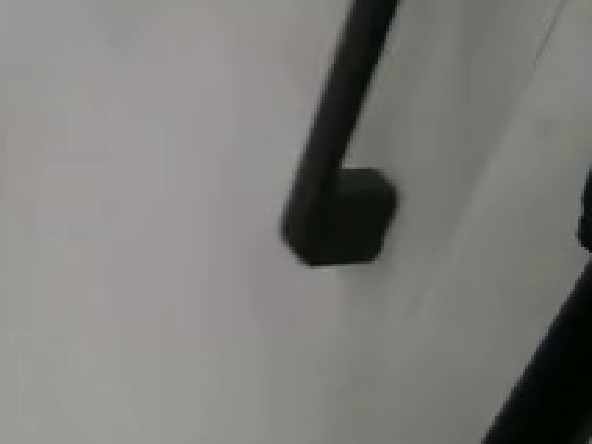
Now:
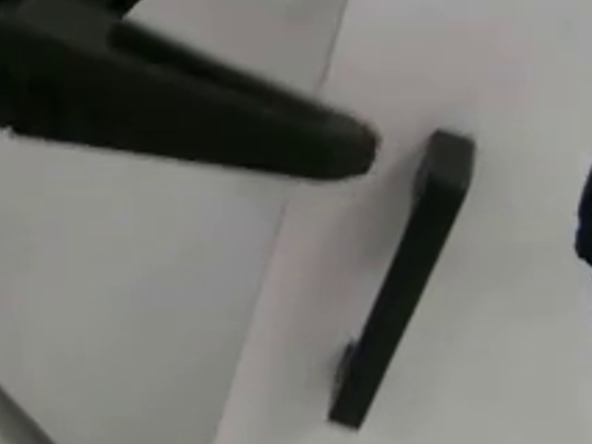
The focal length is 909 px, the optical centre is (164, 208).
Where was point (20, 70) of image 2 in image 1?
moved
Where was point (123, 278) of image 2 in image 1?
out of view
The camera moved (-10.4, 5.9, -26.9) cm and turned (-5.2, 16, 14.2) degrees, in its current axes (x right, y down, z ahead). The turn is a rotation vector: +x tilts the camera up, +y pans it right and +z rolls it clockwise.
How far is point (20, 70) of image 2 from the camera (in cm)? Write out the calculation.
Match in image 1: it moved, so can't triangulate
Depth by eye ≈ 18.3 cm
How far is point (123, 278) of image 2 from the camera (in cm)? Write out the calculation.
Match in image 1: out of view, so can't triangulate
Depth by eye ≈ 68.2 cm
